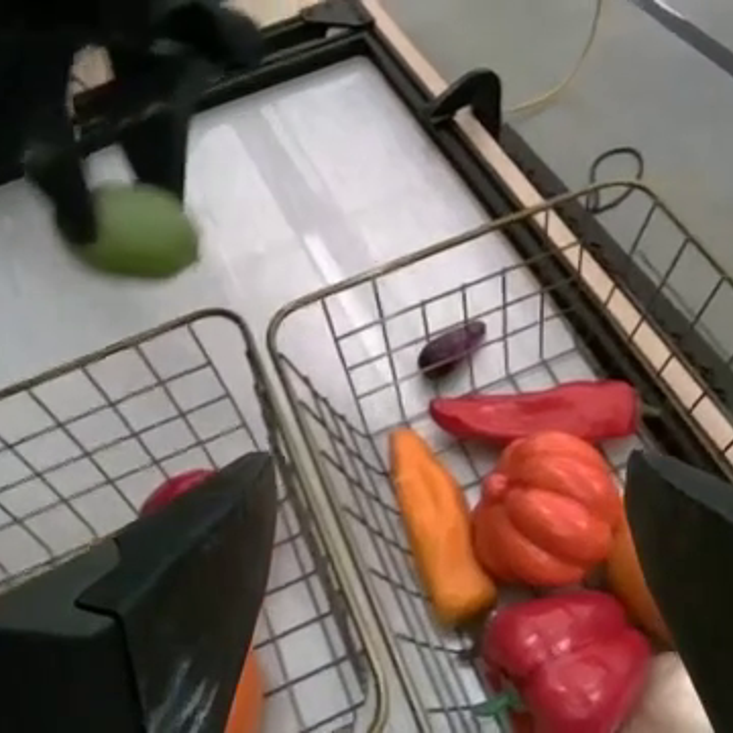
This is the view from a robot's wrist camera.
Which lateral side of the red pepper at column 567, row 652, as seen in the photo, are the fingertips on? Left
In the photo, does the red pepper lie right or left of the carrot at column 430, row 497? Right
Picture-wise, does getting the red pepper to the carrot require moving it down or up? Up
